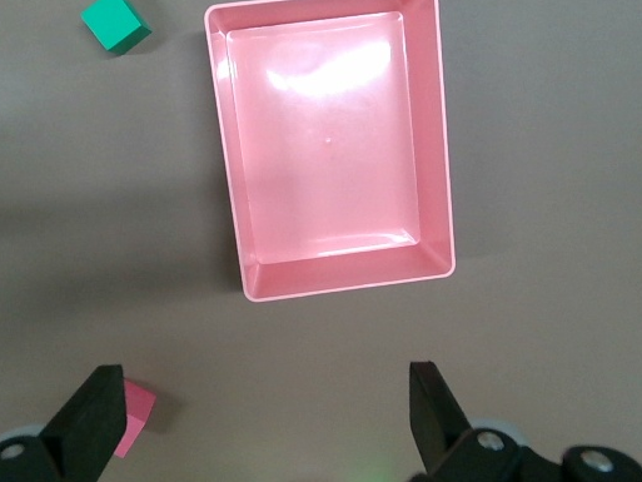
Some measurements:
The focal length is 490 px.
the green cube at pixel (112, 16) grip opening (inches): 2.0
3D dist the pink bin at pixel (328, 82) to the green cube at pixel (112, 16) (inches): 10.2
